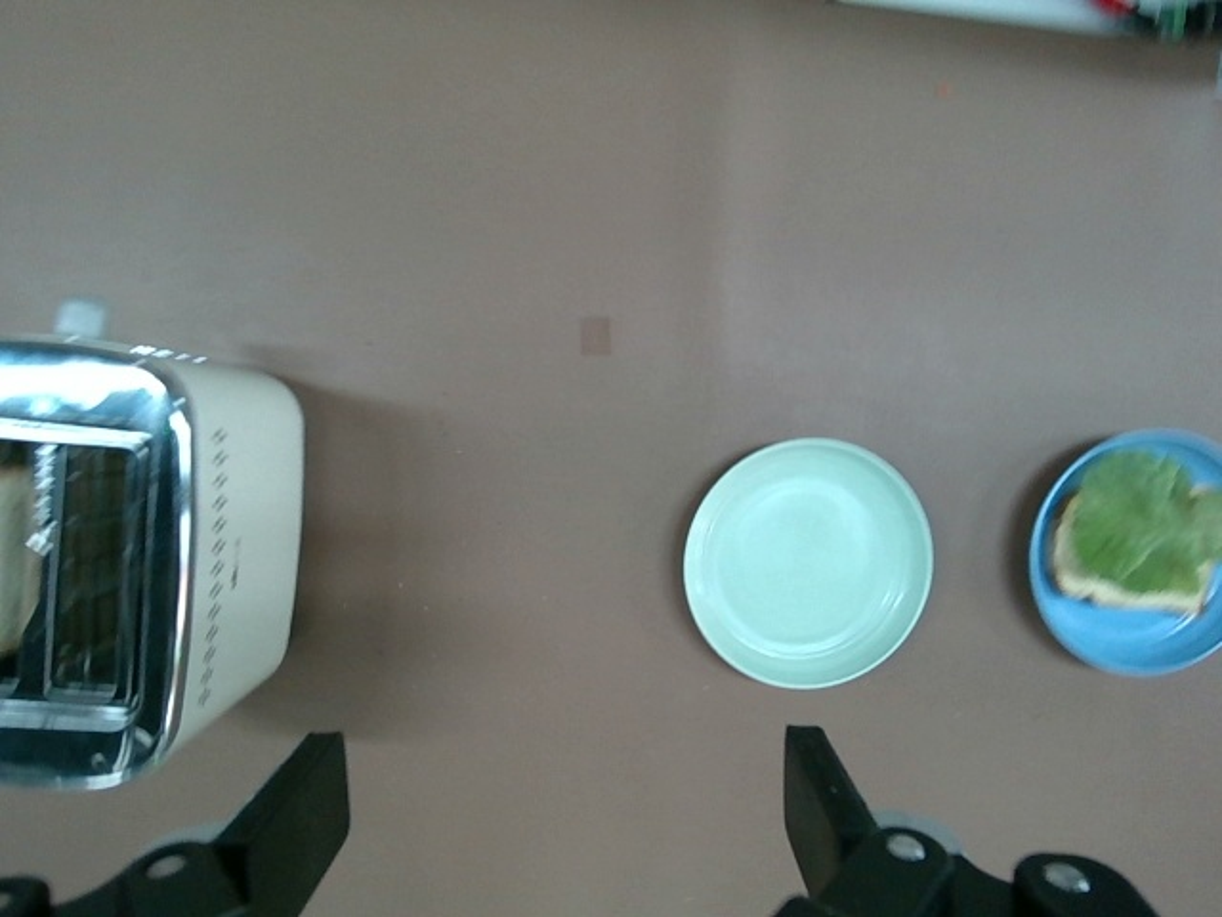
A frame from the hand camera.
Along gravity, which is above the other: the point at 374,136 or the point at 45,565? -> The point at 45,565.
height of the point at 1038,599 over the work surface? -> About 2.3 centimeters.
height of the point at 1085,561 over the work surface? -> About 3.2 centimeters.
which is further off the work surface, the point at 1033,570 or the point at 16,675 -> The point at 16,675.
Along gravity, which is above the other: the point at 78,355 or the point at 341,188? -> The point at 78,355.
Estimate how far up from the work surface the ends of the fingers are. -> About 42.9 centimeters.
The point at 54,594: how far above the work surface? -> About 17.6 centimeters.
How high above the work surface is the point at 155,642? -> About 17.8 centimeters.
